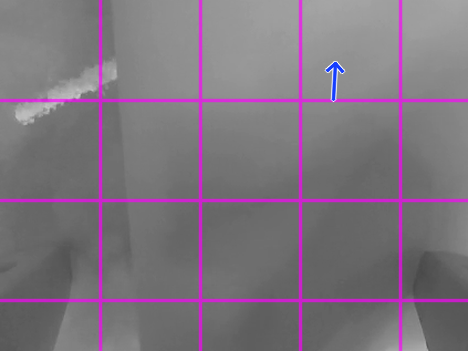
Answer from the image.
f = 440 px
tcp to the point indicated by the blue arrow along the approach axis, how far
1.1 cm

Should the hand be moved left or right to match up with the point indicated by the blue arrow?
right

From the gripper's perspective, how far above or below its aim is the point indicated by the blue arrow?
up: 4.3 cm

